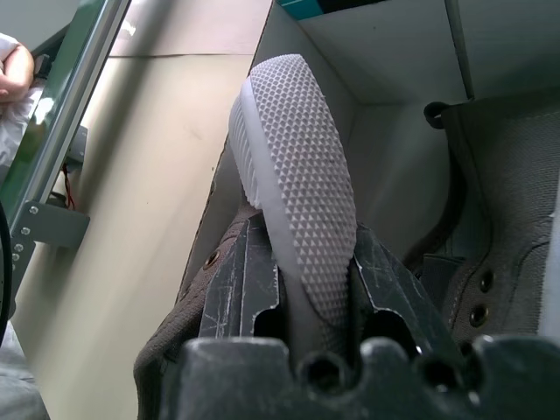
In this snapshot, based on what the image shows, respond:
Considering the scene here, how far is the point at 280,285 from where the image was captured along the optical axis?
2.57 inches

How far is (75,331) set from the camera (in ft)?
1.04

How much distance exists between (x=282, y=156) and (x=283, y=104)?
14 millimetres

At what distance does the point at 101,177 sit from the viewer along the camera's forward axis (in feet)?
1.32

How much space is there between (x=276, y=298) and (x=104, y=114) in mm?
474

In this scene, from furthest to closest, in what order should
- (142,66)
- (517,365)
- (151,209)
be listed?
1. (142,66)
2. (151,209)
3. (517,365)

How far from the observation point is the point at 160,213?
0.31 m

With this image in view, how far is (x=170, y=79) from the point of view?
0.38 m

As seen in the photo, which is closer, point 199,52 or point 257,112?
point 257,112

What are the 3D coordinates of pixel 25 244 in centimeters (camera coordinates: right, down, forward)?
(-24.9, 3.6, 33.8)

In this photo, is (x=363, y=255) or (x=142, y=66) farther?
(x=142, y=66)

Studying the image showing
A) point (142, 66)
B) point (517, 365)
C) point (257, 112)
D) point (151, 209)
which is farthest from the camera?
point (142, 66)

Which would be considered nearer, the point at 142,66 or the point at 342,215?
the point at 342,215

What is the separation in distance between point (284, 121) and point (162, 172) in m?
0.28

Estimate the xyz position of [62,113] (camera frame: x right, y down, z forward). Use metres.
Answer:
(-0.231, -0.102, 0.368)

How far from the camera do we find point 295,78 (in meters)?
0.09

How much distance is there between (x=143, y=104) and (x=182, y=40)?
84 millimetres

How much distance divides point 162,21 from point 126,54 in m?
0.07

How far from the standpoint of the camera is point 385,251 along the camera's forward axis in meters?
0.07

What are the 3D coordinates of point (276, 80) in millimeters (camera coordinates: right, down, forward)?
(0, -31, 84)

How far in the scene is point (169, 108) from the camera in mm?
357

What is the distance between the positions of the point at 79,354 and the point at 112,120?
277 millimetres

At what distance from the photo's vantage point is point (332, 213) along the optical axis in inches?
2.83
